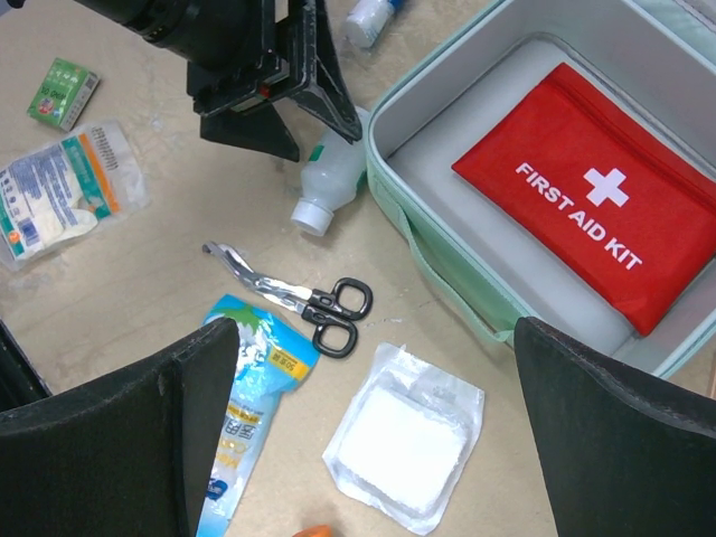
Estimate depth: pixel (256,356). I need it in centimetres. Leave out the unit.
36.2
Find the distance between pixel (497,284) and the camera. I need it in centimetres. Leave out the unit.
30.0
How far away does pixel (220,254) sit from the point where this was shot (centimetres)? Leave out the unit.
39.8
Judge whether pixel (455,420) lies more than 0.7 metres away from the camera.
no
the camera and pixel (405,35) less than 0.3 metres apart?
no
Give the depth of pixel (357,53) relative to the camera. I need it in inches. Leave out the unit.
17.1
